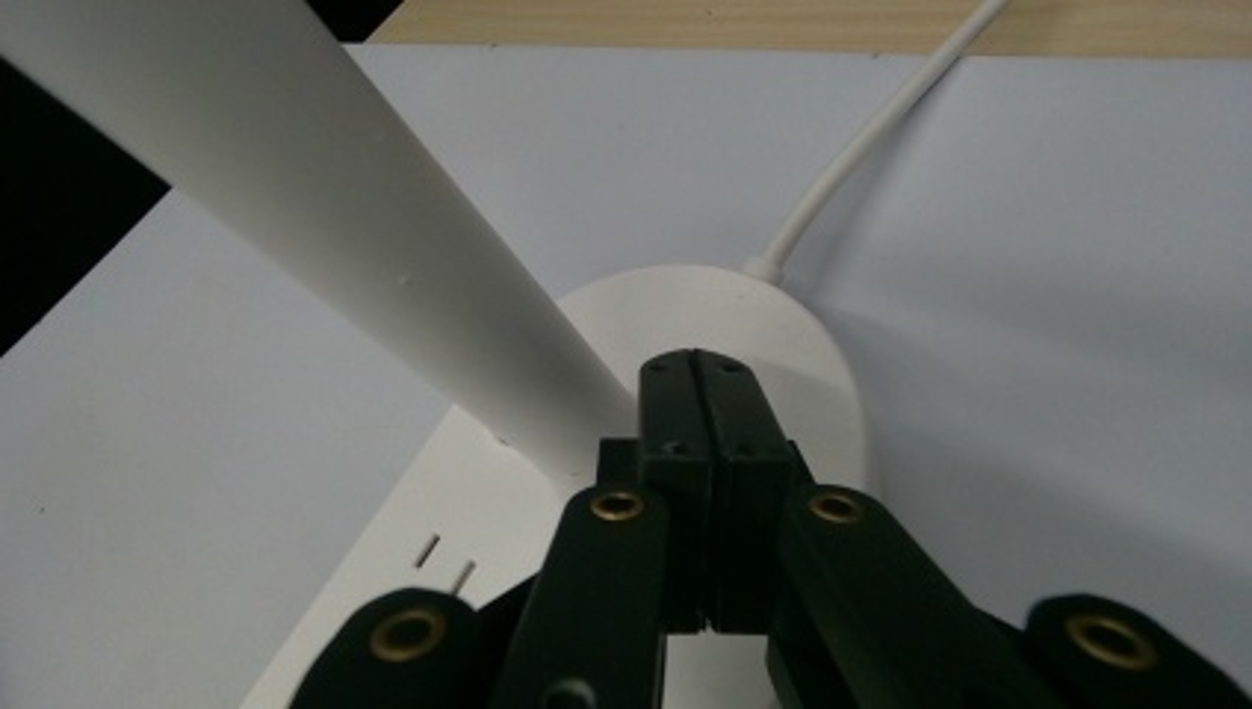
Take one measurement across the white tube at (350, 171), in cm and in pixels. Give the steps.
Real span ~ 2.1 cm
Endpoints: (281, 262), (394, 114)
Span in the image = sqrt((394 - 281)**2 + (262 - 114)**2) = 186 px
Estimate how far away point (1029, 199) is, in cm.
16.0
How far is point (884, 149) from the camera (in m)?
0.187
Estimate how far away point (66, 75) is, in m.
0.054
